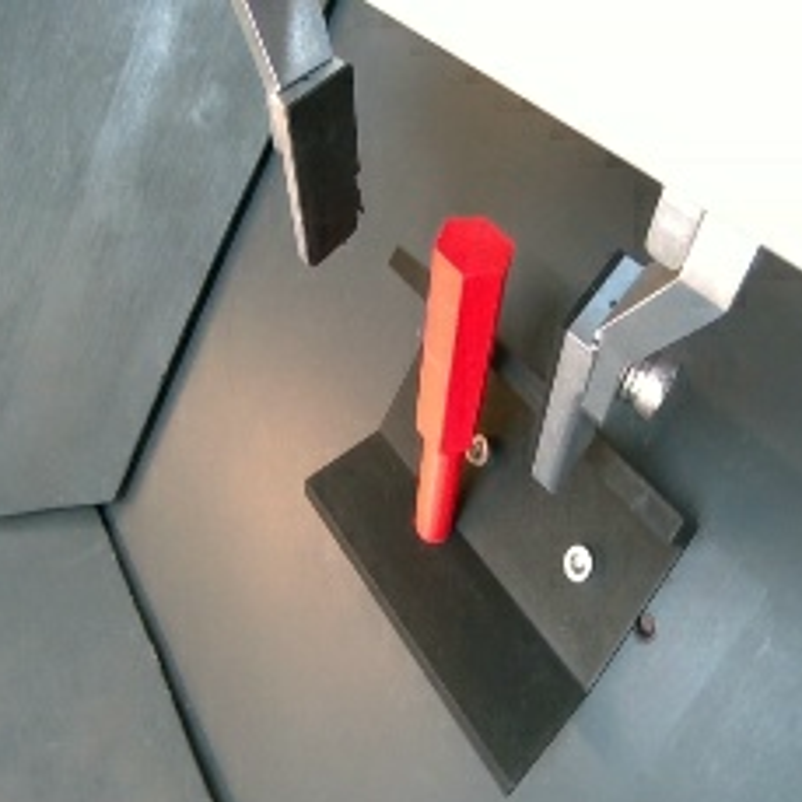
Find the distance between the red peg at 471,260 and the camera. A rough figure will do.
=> The red peg at 471,260 is at a depth of 6 inches.
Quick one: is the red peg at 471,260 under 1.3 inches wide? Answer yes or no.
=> yes
